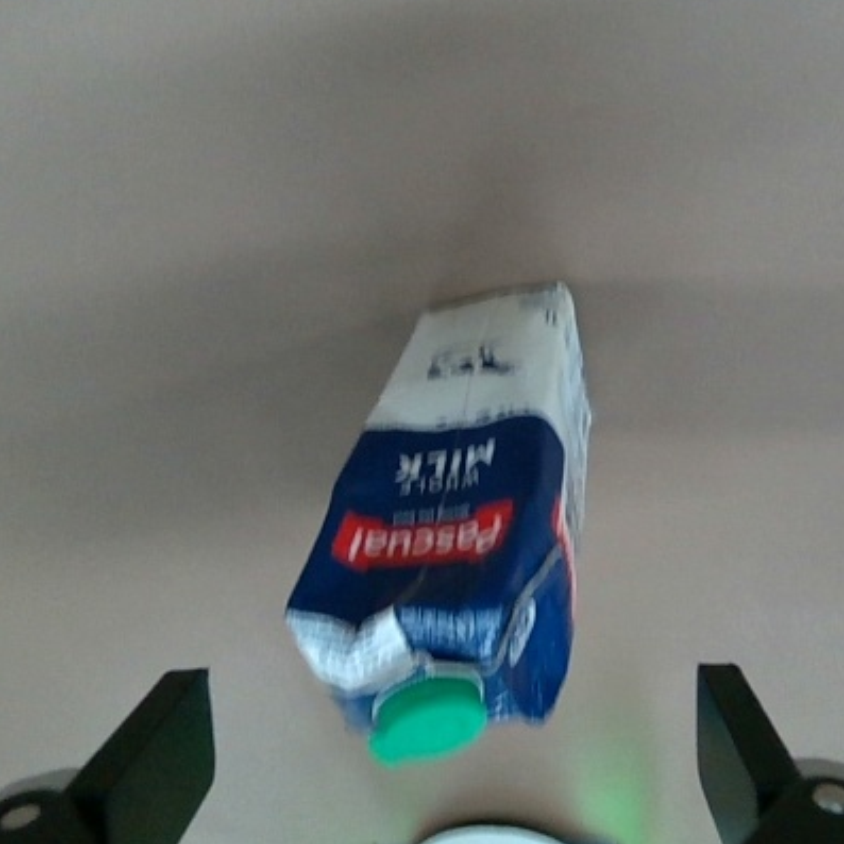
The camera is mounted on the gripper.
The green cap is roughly 3.1 cm across.
